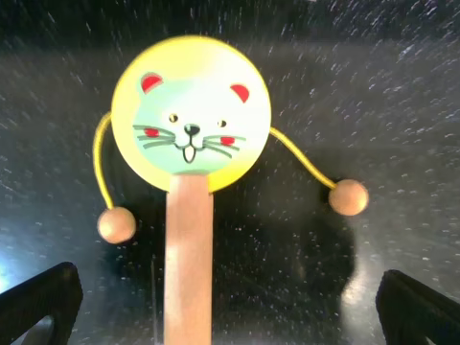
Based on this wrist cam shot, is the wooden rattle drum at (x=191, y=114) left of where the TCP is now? yes
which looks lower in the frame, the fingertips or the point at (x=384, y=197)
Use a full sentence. In the frame, the fingertips appear lower than the point at (x=384, y=197).
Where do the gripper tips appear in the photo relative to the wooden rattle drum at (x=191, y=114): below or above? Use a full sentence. In the photo, the gripper tips are below the wooden rattle drum at (x=191, y=114).
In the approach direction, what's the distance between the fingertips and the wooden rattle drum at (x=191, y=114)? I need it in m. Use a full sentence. For the fingertips to be even with the wooden rattle drum at (x=191, y=114), the arm must advance 0.010 metres.
